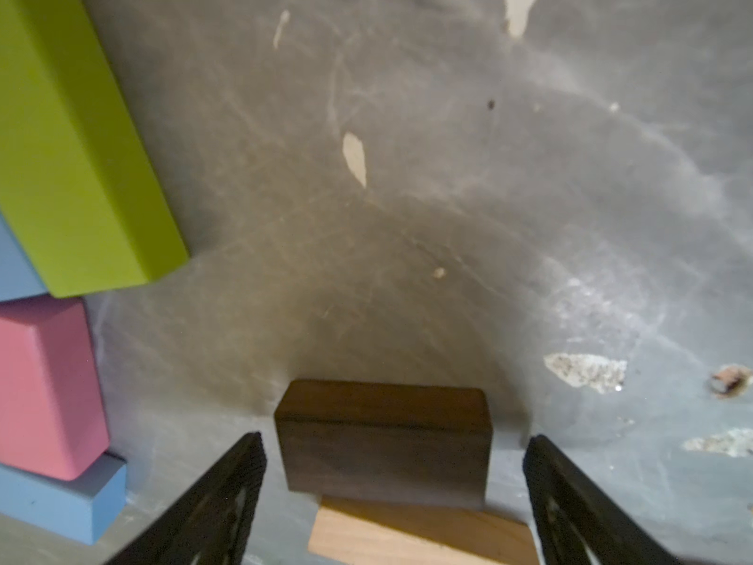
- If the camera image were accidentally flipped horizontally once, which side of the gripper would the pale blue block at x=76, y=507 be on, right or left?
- right
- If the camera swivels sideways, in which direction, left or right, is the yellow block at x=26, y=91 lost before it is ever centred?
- right
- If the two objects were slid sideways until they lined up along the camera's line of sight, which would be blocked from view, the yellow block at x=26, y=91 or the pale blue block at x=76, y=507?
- the pale blue block
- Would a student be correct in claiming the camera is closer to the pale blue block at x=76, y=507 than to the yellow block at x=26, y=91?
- no
